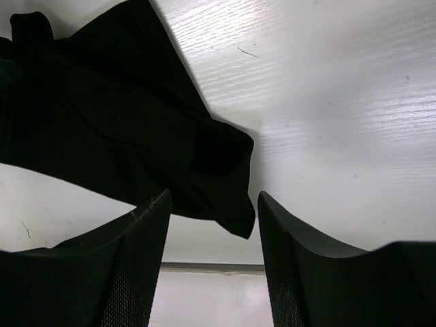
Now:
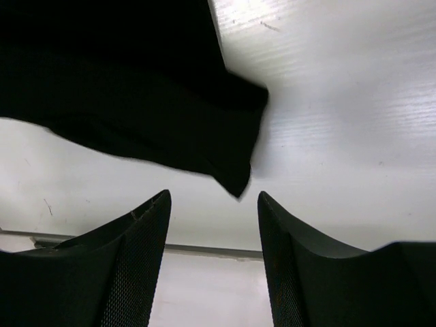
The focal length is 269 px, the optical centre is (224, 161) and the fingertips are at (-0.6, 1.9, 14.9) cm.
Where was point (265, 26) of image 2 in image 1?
[241, 51]
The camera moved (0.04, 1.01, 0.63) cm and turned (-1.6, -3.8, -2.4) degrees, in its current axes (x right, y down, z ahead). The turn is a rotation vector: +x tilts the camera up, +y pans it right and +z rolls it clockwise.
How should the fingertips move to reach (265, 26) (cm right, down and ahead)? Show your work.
Same point in image 1: (241, 51)
Lens distortion: small
With the camera's turn undone = (241, 51) rotated by (1.6, 3.8, 2.4) degrees = (264, 43)
Disparity in y = 43 - 26 = 17 px
Pixels from centre = 43 - 161 = -118 px
Depth = (focal length × move down - pixels from centre × move ahead) / disparity = (269 × 1.01 - (-118) × 0.63) / 17 = (271.69 - (-74.34)) / 17 = 346.03 / 17 = 20.4 cm
Right of the camera ≈ 3.2 cm
Down from the camera ≈ -10.4 cm
From the fingertips = (right, down, depth) - fingertips = (3.2, -10.4, 20.4) - (-0.6, 1.9, 14.9) = (3.8, -12.3, 5.5) cm
Would the fingertips close on that exact spot? no
